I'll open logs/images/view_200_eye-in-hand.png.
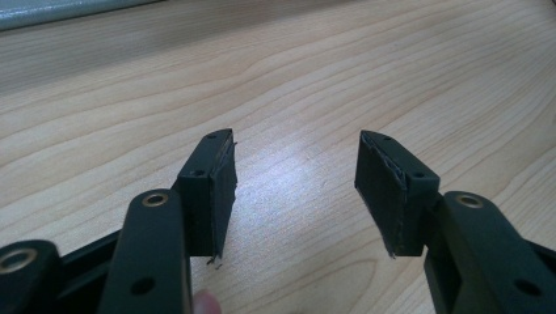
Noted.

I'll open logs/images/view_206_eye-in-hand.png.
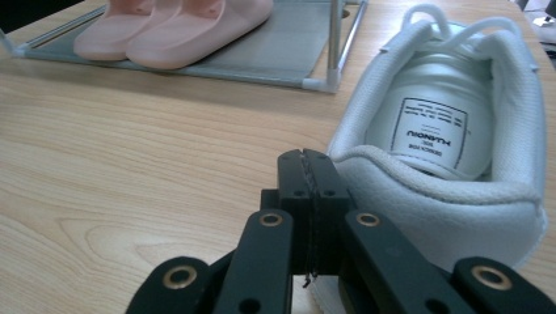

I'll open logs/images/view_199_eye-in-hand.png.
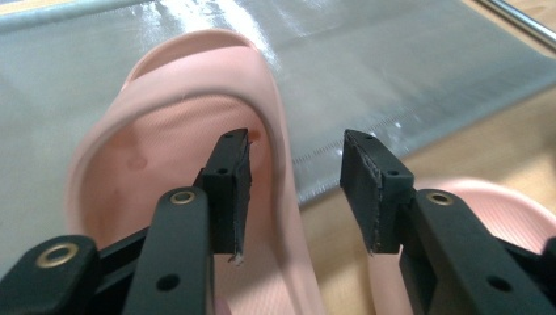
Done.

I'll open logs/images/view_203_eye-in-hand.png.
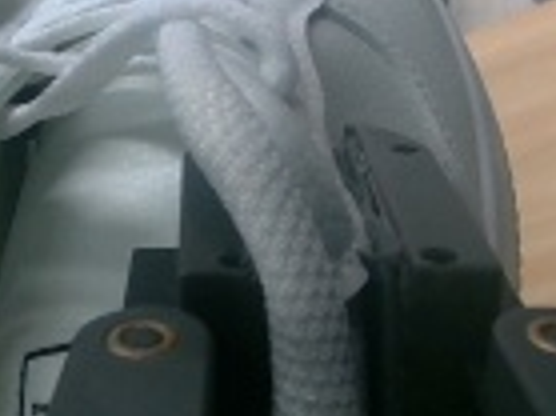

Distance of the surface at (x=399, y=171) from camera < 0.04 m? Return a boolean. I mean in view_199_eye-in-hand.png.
False
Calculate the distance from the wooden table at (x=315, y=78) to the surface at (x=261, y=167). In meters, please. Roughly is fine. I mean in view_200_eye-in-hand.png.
0.07
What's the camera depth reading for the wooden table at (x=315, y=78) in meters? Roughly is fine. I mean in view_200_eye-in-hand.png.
0.18
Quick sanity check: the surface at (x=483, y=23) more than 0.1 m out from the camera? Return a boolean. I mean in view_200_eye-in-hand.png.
True
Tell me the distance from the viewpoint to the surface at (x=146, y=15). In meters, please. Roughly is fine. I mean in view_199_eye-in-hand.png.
0.26
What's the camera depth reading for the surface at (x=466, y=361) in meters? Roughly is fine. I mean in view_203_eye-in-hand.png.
0.08
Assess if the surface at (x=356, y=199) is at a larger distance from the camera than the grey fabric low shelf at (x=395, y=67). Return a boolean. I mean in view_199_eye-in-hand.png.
False
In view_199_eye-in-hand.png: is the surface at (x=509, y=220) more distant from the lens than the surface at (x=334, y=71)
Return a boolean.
False
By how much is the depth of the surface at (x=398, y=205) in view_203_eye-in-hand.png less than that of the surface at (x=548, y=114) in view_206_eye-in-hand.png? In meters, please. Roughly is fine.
0.15
